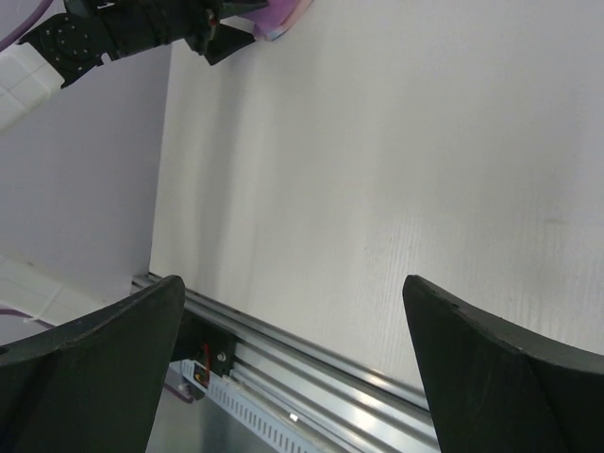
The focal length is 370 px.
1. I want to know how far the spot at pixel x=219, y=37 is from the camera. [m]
It's about 0.545 m away.
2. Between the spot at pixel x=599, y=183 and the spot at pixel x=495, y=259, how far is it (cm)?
It comes to 9.0 cm.
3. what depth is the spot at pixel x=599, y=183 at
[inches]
Somewhere near 10.3 in.
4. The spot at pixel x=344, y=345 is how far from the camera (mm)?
418 mm.
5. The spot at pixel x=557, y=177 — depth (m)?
The spot at pixel x=557, y=177 sits about 0.281 m away.
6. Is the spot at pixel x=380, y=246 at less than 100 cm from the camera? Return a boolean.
True
